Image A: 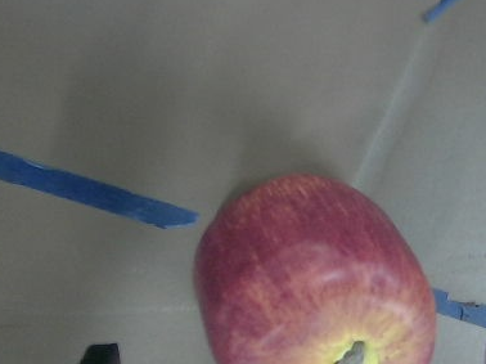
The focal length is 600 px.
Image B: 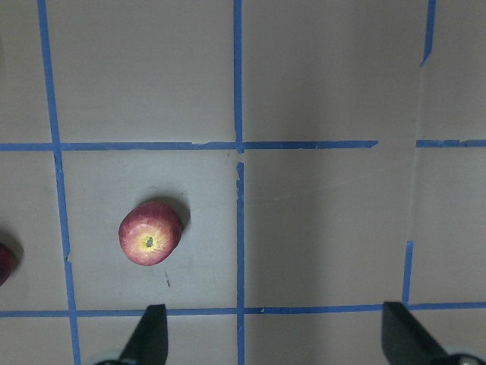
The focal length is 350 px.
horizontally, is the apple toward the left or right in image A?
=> right
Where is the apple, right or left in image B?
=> left
